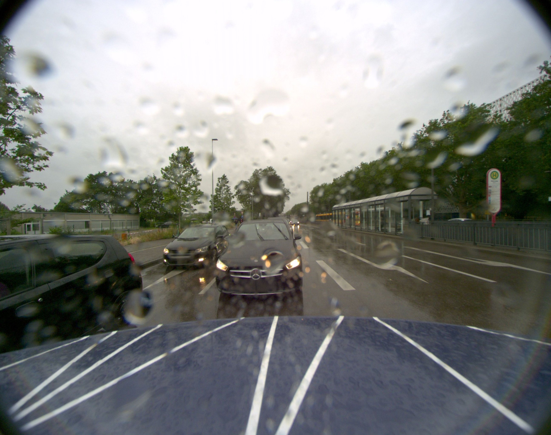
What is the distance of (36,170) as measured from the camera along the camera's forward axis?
25.5 feet

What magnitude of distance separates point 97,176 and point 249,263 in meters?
72.5

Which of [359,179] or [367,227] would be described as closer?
[367,227]

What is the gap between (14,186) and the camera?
22.3 ft

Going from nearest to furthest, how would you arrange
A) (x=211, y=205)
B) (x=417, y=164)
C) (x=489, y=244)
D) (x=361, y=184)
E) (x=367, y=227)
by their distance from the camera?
(x=489, y=244) → (x=367, y=227) → (x=211, y=205) → (x=417, y=164) → (x=361, y=184)

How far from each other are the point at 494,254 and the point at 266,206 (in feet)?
209

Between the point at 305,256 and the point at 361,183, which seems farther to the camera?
the point at 361,183

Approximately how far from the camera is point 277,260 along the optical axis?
368 cm

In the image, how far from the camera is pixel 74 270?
2635mm

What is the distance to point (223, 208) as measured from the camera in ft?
104

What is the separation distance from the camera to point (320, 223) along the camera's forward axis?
119 feet

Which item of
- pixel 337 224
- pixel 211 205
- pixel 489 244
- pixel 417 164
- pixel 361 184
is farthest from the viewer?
pixel 361 184

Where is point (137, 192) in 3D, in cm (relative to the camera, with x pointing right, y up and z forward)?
(-4056, 787, 5644)

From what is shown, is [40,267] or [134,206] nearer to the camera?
[40,267]

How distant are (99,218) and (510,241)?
196 ft

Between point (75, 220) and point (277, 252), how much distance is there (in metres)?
51.7

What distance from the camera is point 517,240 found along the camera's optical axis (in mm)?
6709

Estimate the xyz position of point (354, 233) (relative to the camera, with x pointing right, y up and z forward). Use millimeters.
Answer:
(7509, -1294, 18604)

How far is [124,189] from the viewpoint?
185 feet

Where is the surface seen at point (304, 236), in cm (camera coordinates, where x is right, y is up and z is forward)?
(247, -149, 1703)

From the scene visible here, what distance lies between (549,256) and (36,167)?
726 inches

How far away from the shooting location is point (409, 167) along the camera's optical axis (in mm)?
32914

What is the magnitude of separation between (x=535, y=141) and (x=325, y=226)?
24519 mm
